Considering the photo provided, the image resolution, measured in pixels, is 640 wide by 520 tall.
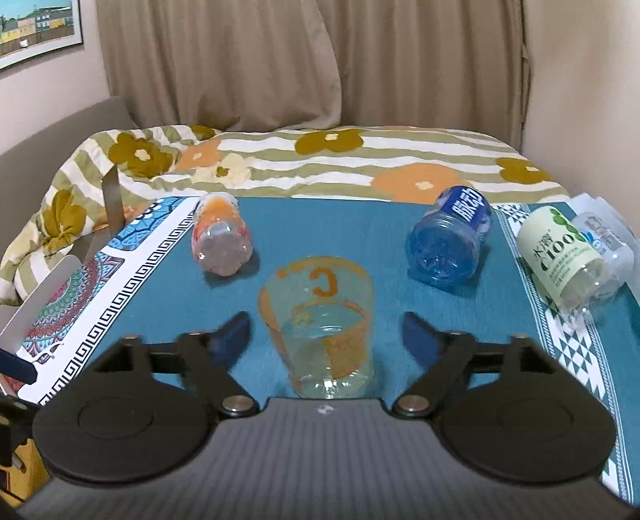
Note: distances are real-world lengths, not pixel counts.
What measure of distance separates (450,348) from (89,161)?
134.0cm

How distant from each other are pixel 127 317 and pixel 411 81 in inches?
54.68

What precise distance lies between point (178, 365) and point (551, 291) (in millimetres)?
265

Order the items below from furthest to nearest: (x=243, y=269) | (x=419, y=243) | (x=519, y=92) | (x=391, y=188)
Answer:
(x=519, y=92), (x=391, y=188), (x=243, y=269), (x=419, y=243)

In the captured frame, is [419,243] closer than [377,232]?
Yes

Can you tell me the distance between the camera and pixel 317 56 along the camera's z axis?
107.6 cm

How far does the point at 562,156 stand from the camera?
81.4 centimetres

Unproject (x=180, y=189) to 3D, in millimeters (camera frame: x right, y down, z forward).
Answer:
(-483, -196, 905)

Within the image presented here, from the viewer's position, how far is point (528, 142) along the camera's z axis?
106.2 cm

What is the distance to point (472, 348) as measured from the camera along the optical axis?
0.264ft

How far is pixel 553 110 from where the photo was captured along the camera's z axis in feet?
2.67

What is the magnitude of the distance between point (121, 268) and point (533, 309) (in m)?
0.45

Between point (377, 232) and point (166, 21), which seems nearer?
point (377, 232)

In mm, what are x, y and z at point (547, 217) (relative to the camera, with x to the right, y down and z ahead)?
(204, -28, 216)

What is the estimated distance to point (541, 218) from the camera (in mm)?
220

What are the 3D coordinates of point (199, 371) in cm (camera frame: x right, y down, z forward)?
(-3.3, 3.2, 6.8)

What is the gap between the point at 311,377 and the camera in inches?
5.44

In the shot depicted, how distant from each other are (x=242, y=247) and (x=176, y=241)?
13.5 cm

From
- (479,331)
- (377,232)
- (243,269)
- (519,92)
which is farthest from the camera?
(519,92)

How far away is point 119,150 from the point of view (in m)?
0.99

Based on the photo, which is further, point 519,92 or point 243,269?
point 519,92

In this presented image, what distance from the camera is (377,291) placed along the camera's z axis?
9.97 inches

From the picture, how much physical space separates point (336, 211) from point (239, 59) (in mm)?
1244
